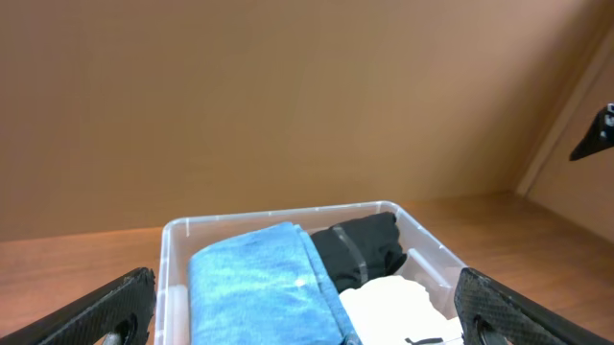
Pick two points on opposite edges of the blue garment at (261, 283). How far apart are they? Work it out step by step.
Real size ≈ 17.5 cm
Opposite edges: (189, 283), (332, 283)
Size in the image = 332 - 189 = 143 px
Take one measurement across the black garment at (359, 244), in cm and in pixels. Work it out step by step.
Real size ≈ 10.0 cm
Opposite edges: (350, 220), (373, 278)
Size in the image = sqrt((373 - 350)^2 + (278 - 220)^2) = 62 px
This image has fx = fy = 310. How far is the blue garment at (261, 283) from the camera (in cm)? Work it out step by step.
Distance = focal length * real size / size in the image = 310 * 17.5 / 143 = 37.9 cm
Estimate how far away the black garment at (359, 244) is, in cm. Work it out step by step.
Distance = focal length * real size / size in the image = 310 * 10.0 / 62 = 50.0 cm
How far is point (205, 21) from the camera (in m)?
0.490
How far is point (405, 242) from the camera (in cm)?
52.2
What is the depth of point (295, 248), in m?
0.422
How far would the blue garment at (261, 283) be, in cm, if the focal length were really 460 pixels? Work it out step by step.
Distance = focal length * real size / size in the image = 460 * 17.5 / 143 = 56.3 cm
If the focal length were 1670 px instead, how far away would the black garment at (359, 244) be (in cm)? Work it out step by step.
Distance = focal length * real size / size in the image = 1670 * 10.0 / 62 = 269.4 cm
